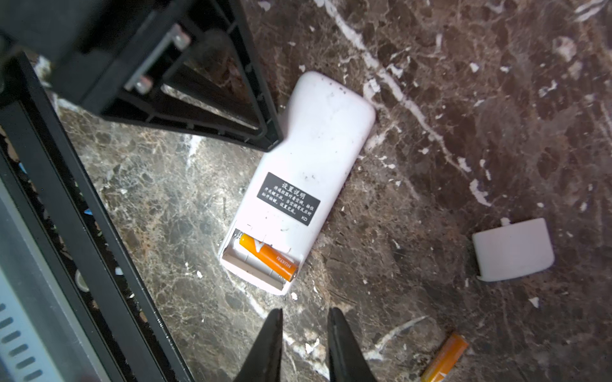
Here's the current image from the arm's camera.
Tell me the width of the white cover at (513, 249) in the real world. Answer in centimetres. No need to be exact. 5 cm
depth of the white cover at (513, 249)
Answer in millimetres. 147 mm
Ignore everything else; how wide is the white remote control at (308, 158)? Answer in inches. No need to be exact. 2 in
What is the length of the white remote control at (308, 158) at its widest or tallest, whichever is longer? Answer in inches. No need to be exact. 5 in
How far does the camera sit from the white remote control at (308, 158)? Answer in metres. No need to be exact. 0.13 m
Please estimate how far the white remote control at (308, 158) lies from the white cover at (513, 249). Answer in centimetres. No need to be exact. 15 cm
